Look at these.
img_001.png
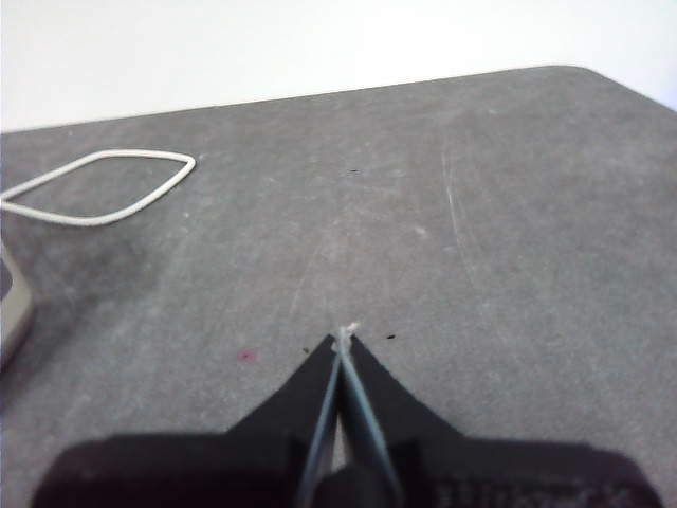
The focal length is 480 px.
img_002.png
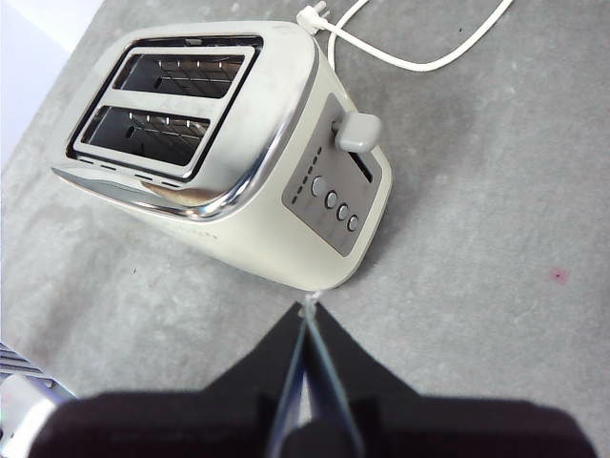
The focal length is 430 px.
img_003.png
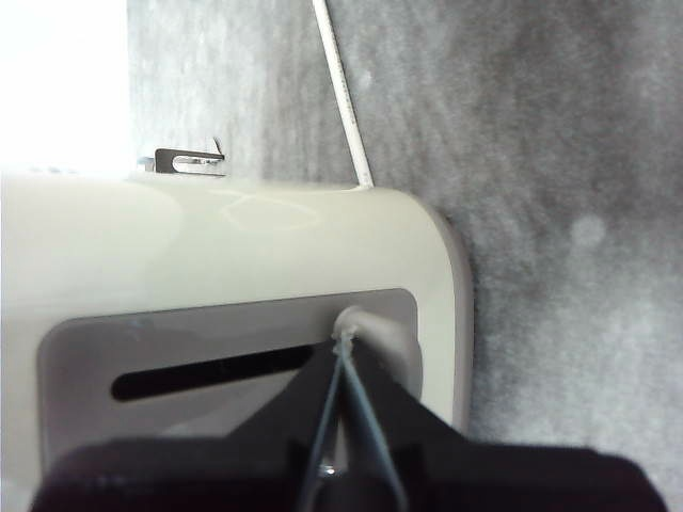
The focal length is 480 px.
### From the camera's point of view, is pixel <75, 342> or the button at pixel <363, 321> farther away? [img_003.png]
the button at pixel <363, 321>

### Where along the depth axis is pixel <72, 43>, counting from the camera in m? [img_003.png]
approx. 0.787 m

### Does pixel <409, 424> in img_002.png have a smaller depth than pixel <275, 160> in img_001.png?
yep

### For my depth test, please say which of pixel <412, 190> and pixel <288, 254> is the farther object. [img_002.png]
pixel <412, 190>

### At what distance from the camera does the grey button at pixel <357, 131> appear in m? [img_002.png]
approx. 0.287 m

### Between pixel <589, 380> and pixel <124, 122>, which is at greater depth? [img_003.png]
pixel <124, 122>

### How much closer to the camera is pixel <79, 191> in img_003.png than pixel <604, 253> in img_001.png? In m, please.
0.211 m

